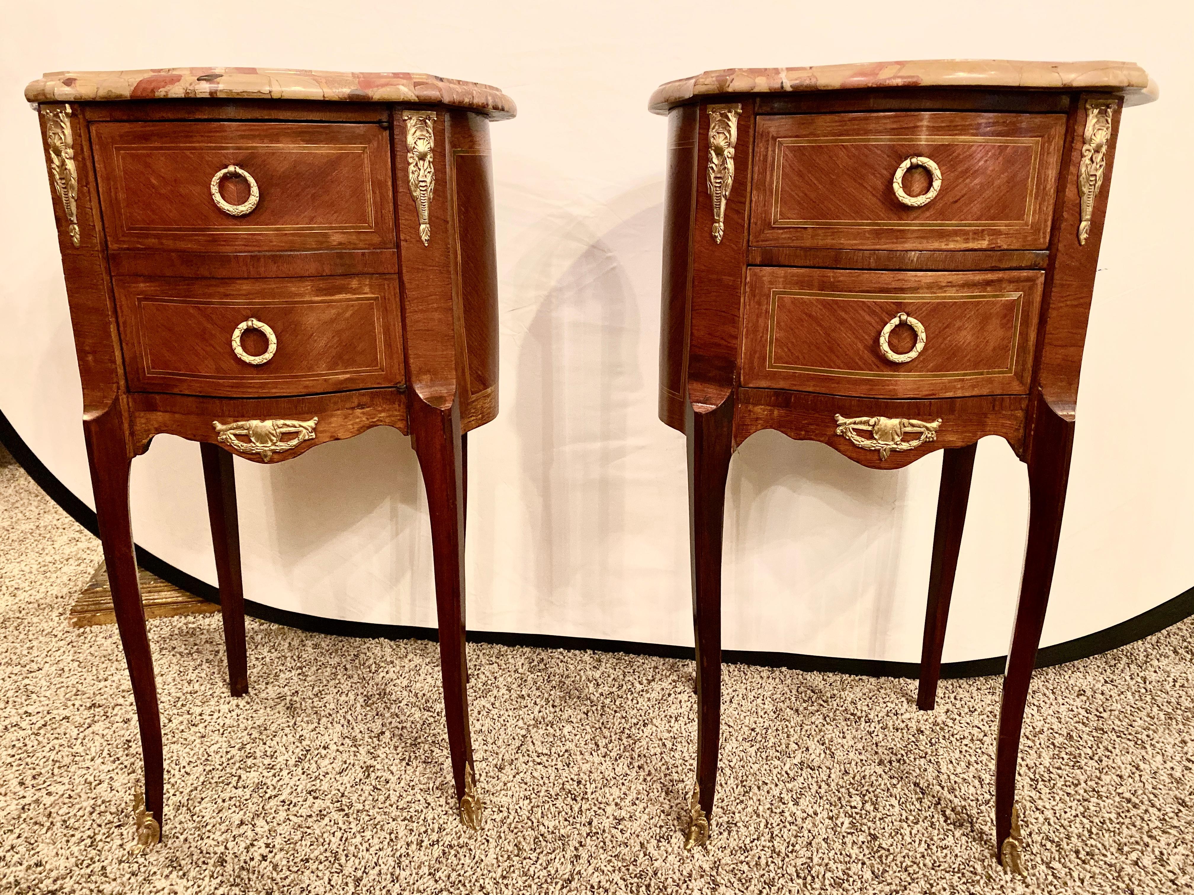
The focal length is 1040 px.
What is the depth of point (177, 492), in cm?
146.7
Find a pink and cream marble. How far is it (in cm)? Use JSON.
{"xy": [916, 77], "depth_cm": 82.2}
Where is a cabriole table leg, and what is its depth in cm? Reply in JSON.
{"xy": [127, 602], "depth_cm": 101.4}
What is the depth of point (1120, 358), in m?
1.238
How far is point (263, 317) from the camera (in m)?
0.922
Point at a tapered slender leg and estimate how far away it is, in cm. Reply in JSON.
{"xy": [1030, 606], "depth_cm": 99.0}
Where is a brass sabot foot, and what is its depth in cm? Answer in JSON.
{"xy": [1014, 846], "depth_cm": 103.5}
